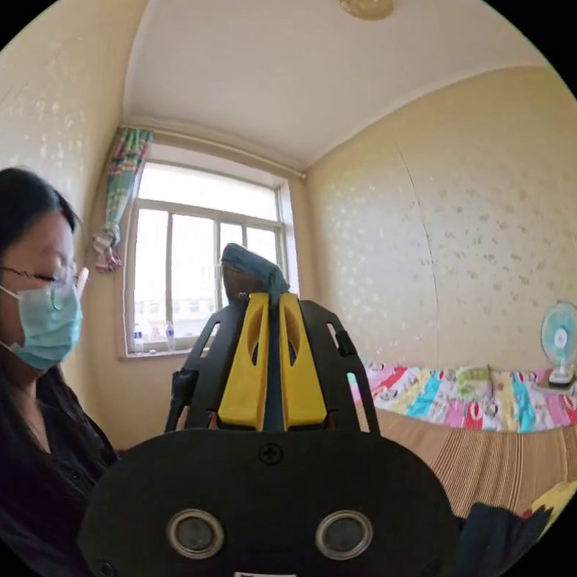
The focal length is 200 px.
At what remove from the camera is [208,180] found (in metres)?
2.257

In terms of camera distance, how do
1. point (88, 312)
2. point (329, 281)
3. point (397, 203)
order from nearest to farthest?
1. point (88, 312)
2. point (397, 203)
3. point (329, 281)

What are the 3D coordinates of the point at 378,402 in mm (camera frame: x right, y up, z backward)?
(651, -789, -1241)

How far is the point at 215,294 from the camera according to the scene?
2.148 metres

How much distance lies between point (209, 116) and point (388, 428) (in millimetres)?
3267

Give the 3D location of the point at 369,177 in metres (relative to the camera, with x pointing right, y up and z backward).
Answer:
(0.965, 1.292, -2.131)

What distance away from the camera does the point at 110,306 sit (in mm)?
1374

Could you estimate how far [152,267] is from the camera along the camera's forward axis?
1.740m

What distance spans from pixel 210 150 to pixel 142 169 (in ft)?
2.673

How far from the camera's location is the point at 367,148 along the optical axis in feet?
6.859

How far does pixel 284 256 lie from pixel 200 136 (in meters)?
1.904

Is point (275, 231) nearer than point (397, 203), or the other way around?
point (397, 203)

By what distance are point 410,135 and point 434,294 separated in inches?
66.80

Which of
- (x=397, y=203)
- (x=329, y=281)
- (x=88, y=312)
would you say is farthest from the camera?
(x=329, y=281)

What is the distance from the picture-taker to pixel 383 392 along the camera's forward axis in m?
1.389

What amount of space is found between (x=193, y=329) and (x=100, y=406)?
1234 millimetres

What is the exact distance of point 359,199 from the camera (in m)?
2.263

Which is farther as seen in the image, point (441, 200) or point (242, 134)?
point (242, 134)

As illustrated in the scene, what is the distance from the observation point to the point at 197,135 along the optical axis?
1914 millimetres

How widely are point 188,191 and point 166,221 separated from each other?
48.7 cm

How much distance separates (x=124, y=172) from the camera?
1348mm

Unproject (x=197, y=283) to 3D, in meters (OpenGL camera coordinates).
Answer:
(-0.960, 0.059, -2.034)

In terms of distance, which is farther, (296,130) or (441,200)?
(296,130)
